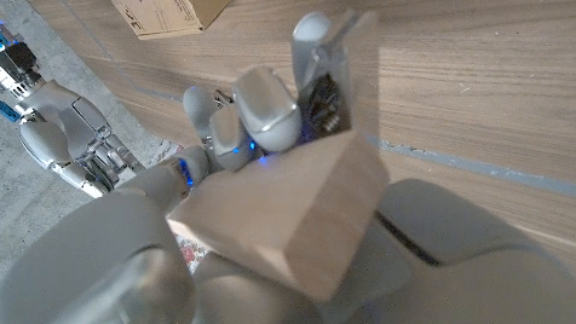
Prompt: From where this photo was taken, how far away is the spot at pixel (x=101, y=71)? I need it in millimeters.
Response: The spot at pixel (x=101, y=71) has a depth from the camera of 737 mm.

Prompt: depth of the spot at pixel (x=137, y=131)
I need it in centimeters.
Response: In this image, the depth of the spot at pixel (x=137, y=131) is roughly 94.9 cm.

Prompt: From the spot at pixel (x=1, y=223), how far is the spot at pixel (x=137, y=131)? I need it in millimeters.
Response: The spot at pixel (x=1, y=223) and the spot at pixel (x=137, y=131) sit about 469 mm from each other.

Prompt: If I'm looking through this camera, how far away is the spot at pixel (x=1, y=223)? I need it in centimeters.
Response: From the lens, the spot at pixel (x=1, y=223) is about 65.0 cm away.

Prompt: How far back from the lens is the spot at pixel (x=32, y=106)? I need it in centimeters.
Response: The distance from the camera to the spot at pixel (x=32, y=106) is 28.8 cm.

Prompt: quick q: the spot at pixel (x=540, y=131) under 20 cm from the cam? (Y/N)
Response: N.

